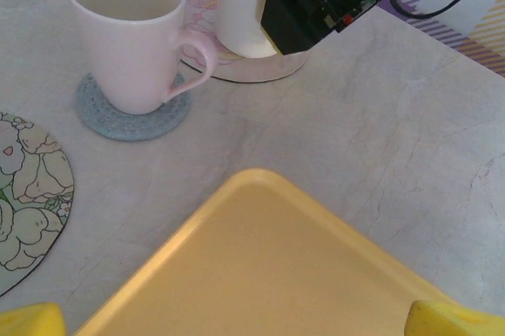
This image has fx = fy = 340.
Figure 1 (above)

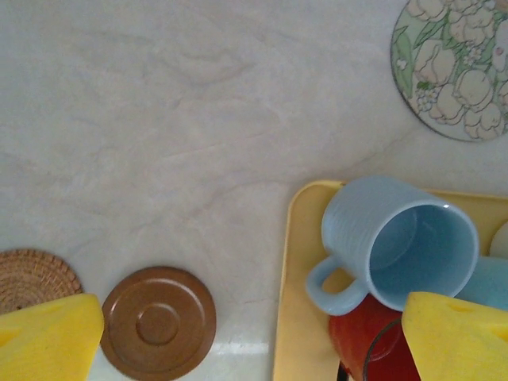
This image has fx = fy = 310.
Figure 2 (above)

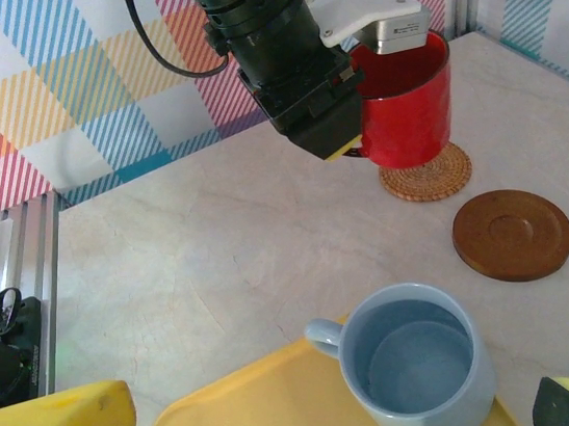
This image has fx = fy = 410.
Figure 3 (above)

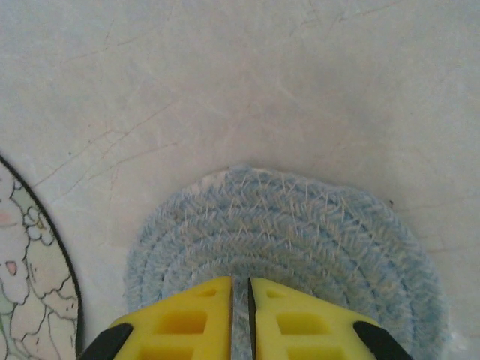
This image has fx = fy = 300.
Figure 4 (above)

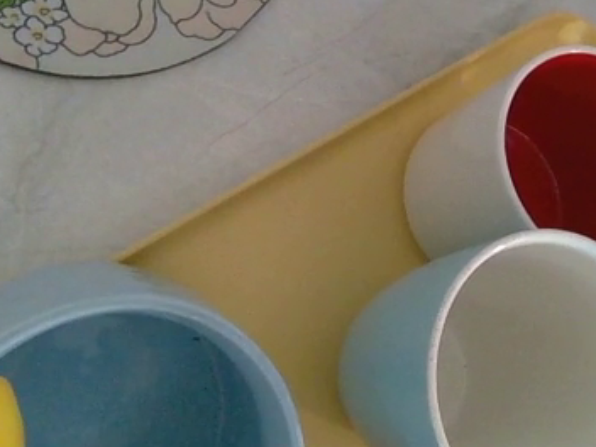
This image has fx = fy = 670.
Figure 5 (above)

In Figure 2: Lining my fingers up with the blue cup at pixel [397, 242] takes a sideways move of 14.8 cm right.
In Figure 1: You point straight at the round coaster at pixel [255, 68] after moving 2.6 cm right and 3.1 cm up.
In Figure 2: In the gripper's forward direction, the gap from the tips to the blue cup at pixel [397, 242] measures 19.0 cm.
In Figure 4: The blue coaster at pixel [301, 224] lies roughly 2.9 cm from the fingertips.
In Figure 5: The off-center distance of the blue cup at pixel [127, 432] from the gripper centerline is 7.3 cm left.
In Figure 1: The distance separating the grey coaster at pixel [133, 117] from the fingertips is 25.8 cm.
